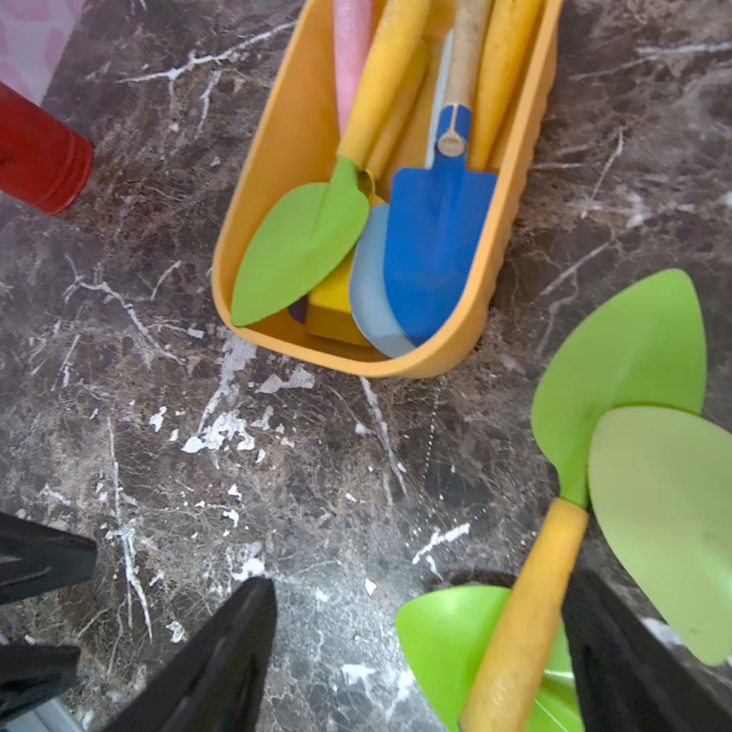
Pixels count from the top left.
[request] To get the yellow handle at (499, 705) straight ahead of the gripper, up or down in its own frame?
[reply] down
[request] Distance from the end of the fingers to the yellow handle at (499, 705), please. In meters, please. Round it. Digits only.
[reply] 0.11
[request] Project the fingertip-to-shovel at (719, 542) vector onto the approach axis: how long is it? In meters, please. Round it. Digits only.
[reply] 0.06
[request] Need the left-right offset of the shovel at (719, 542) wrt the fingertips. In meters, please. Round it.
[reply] right 0.13
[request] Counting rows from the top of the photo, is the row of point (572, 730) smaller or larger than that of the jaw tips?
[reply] larger
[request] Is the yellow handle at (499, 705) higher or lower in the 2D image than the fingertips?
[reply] lower
